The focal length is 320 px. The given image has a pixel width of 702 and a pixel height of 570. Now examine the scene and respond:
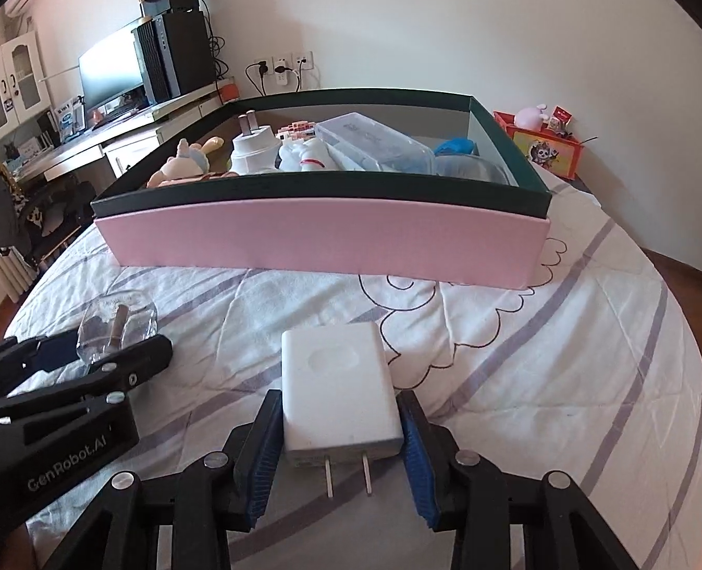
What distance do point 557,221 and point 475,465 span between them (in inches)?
8.13

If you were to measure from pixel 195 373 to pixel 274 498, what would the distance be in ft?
0.225

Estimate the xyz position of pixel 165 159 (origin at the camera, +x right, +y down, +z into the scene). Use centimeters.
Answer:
(-16.0, -11.6, 23.4)

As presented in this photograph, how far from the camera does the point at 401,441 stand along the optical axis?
0.091 m

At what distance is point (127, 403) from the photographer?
82 millimetres

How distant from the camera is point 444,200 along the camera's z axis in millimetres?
135

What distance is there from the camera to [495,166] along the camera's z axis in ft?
0.642

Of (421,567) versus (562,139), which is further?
(562,139)

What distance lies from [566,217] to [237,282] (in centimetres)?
24.1

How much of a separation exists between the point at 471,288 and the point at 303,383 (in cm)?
10.1

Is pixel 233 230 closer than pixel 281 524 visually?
No

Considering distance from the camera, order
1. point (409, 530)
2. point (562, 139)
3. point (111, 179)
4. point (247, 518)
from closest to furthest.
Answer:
point (247, 518) → point (409, 530) → point (562, 139) → point (111, 179)

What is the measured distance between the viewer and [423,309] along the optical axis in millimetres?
151

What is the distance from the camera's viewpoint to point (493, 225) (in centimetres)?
13.6

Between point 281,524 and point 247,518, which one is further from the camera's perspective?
point 281,524

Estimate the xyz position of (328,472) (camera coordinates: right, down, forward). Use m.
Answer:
(-0.007, 0.060, 0.090)

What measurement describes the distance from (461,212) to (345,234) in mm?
56

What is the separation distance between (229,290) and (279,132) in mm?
199

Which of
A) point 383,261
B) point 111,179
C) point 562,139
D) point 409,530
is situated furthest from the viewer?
point 111,179

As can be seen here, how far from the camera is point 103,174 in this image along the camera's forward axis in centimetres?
157.4

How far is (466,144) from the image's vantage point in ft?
0.857

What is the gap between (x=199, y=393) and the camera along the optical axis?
0.123m

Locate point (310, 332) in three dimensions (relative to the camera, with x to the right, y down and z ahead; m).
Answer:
(-0.015, 0.018, 0.121)
